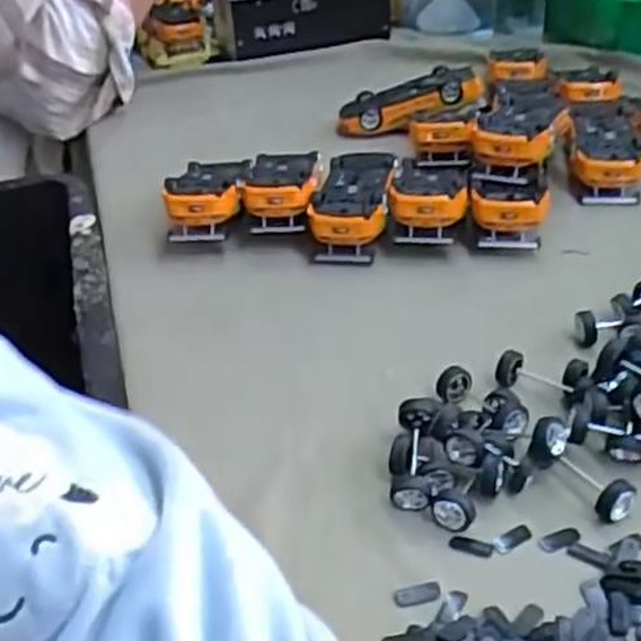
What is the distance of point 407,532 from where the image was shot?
0.40 metres

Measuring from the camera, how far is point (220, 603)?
0.697 feet

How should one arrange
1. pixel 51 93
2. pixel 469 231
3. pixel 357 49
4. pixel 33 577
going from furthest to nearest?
1. pixel 357 49
2. pixel 51 93
3. pixel 469 231
4. pixel 33 577

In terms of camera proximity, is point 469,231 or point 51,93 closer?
point 469,231

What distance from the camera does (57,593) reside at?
0.21 m

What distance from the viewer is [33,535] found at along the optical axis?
0.22 metres

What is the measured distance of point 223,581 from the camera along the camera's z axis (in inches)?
8.56

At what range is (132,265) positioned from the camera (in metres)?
0.63

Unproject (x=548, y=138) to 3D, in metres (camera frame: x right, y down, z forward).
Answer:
(0.153, -0.122, 0.574)

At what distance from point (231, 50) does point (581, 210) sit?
1.449ft

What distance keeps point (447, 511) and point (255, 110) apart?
0.60 m

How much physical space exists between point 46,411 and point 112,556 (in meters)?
0.06

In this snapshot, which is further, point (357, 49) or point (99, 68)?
point (357, 49)

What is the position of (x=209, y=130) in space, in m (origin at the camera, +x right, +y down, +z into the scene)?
(-0.109, -0.186, 0.844)

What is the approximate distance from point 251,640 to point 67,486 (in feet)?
0.22

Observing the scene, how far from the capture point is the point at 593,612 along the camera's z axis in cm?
34.7

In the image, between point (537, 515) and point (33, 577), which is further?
point (537, 515)

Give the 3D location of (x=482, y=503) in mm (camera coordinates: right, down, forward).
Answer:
(77, 86, 403)

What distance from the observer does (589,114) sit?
684 mm

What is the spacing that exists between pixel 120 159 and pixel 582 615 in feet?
2.08

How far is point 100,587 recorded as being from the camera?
0.705 feet

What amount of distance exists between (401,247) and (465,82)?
0.21 metres

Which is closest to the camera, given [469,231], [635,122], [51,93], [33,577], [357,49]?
[33,577]
